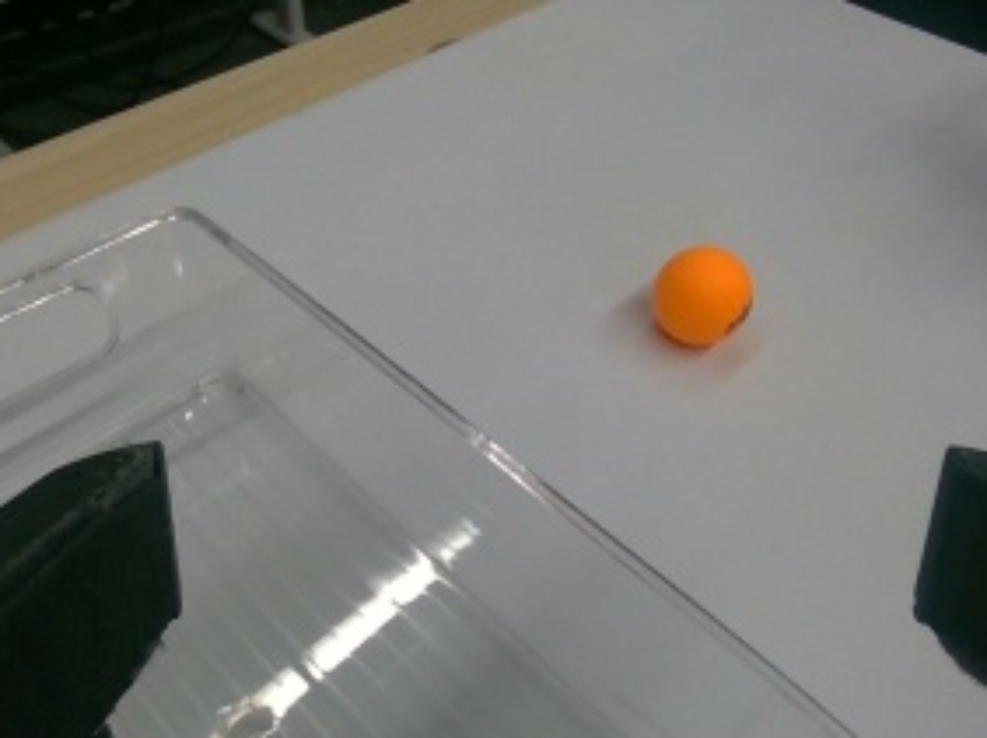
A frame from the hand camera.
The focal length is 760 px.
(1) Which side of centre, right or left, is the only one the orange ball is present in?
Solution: right
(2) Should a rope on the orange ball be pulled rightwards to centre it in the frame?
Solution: no
